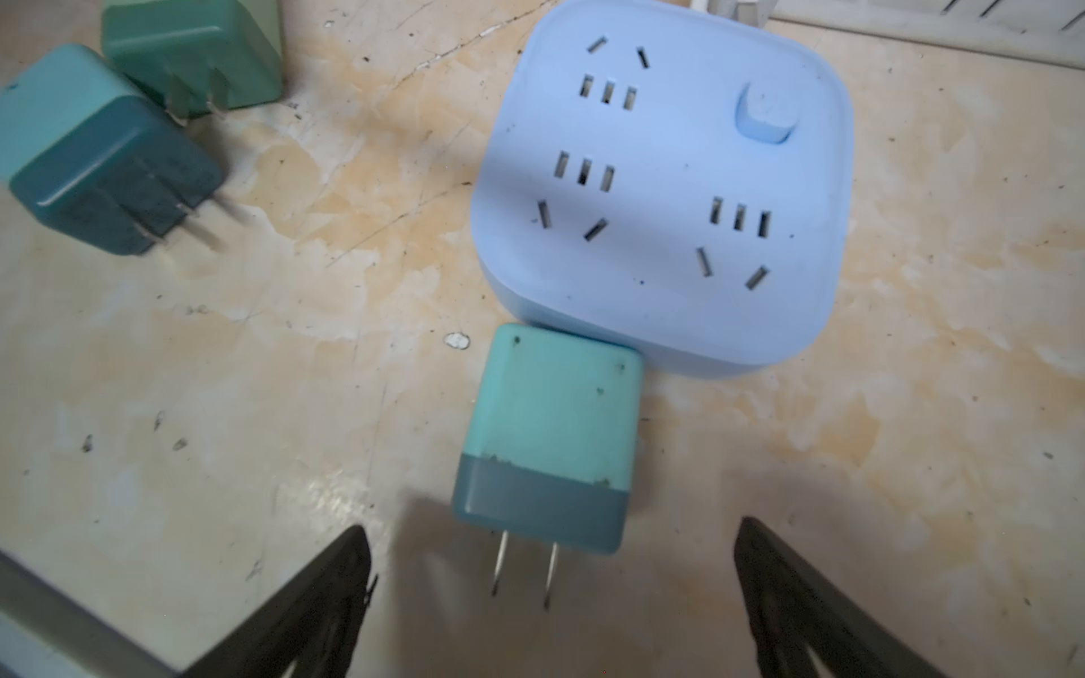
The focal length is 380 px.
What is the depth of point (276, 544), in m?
0.107
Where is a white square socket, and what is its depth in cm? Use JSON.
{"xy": [661, 199], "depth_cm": 9.9}
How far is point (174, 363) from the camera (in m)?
0.118
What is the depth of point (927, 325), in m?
0.124
